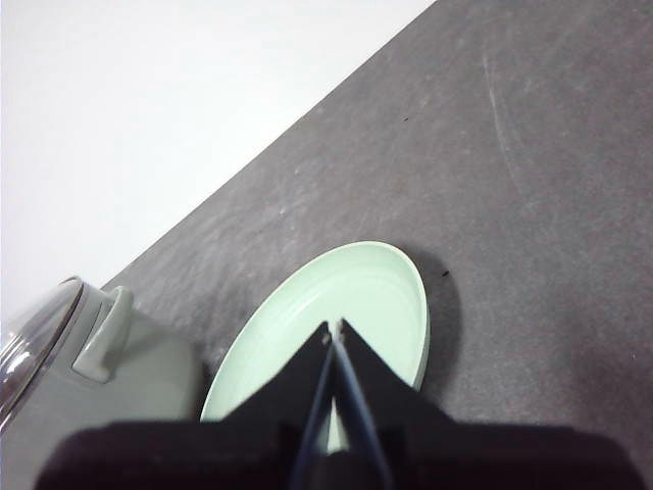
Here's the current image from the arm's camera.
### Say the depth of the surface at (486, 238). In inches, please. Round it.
12 inches

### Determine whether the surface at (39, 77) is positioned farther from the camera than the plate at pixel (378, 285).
Yep

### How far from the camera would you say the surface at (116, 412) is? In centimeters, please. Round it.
31 centimeters

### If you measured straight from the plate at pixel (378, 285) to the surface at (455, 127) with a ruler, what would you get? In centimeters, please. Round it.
17 centimeters

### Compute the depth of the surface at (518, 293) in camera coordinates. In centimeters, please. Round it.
25 centimeters

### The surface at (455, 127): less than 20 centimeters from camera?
Nope

